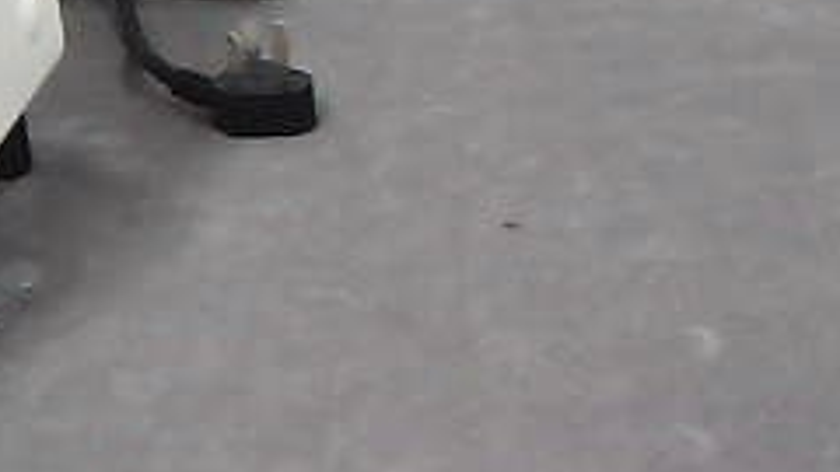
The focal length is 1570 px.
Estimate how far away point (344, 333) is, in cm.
43.4
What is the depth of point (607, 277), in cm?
46.2
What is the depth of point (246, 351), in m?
0.43
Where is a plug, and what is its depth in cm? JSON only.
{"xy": [264, 96], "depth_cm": 55.1}
